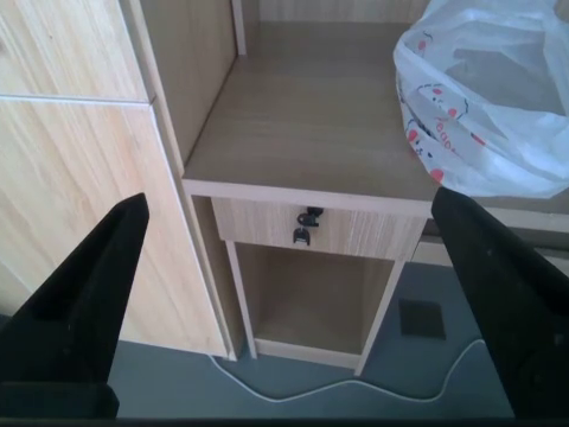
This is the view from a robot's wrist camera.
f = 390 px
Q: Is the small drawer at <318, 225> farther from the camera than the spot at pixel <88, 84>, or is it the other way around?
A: The small drawer at <318, 225>
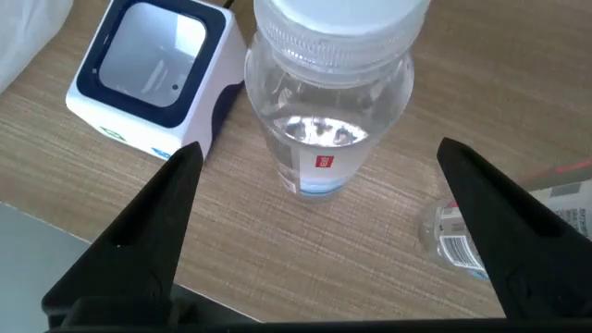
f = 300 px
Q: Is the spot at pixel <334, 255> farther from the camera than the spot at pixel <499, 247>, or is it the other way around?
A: The spot at pixel <334, 255>
